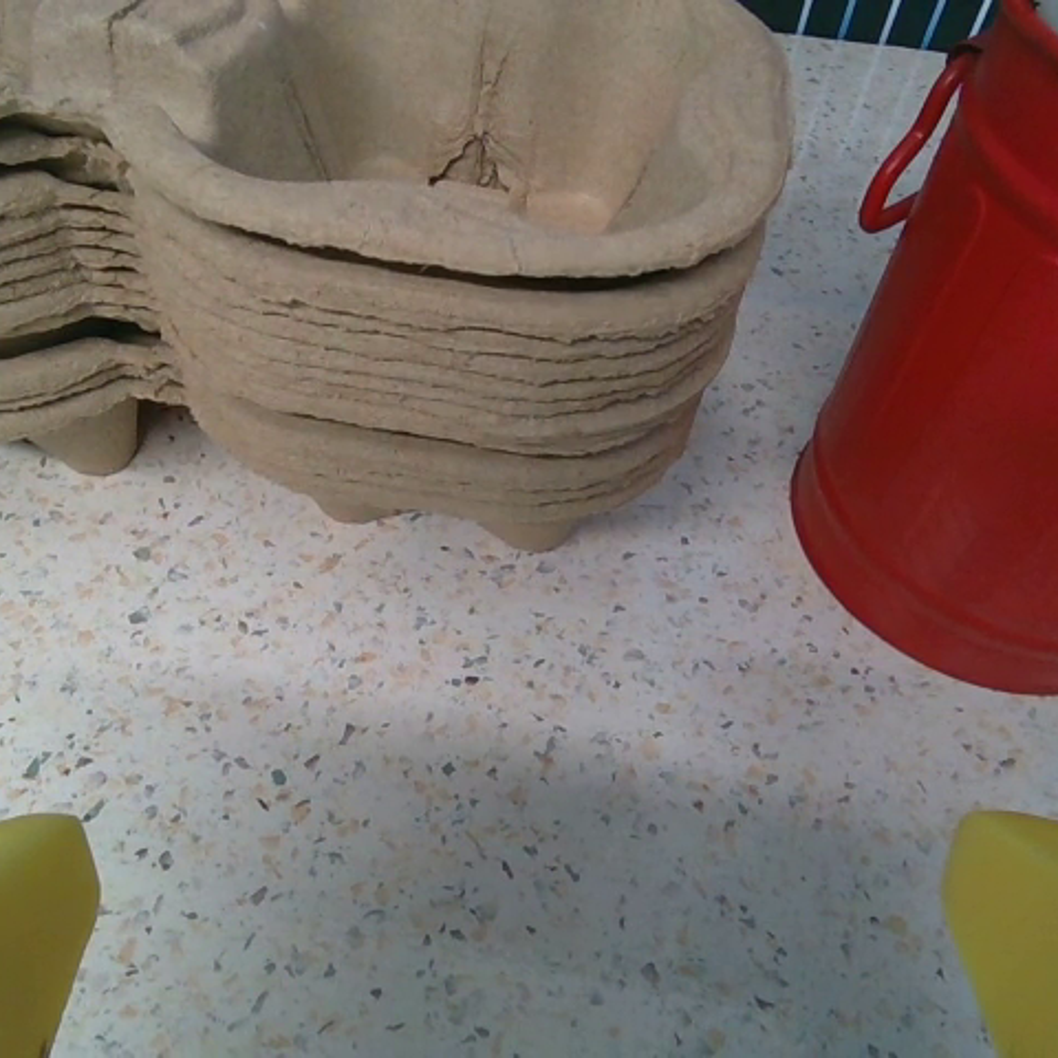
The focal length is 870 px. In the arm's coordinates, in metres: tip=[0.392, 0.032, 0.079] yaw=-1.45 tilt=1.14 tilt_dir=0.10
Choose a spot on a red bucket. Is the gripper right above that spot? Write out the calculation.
Red bucket: at (1008, 422)
Spot straight below the gripper: (491, 995)
Error right in the image ≈ 0.084 m
Error up in the image ≈ 0.074 m
Image right, in the arm's axes = (cos(yaw), sin(yaw)) = (cos(-1.45), sin(-1.45)) = (0.121, -0.993)
Image up, in the arm's axes = (-sin(yaw), cos(yaw)) = (0.993, 0.121)
Move = error right * image right + error up * image up = 0.084 * (0.121, -0.993) + 0.074 * (0.993, 0.121) = (0.084, -0.074) m
Target = tip + move = (0.392, 0.032) + (0.084, -0.074) = (0.476, -0.042) m
Distance to move = sqrt(0.084^2 + (-0.074)^2) = 0.112 m
Lined up (within 0.02 m)? 0.112 >= 0.02, so no
